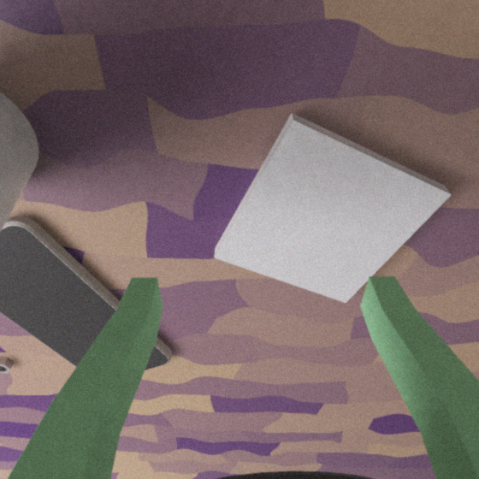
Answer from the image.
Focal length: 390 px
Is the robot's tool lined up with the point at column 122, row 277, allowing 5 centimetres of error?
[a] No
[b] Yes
[a]
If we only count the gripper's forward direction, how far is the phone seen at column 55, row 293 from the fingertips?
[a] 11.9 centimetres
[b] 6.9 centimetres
[b]
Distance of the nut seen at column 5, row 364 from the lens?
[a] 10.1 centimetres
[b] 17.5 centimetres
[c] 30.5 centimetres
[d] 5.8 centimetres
[c]
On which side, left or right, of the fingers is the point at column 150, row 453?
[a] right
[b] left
[b]
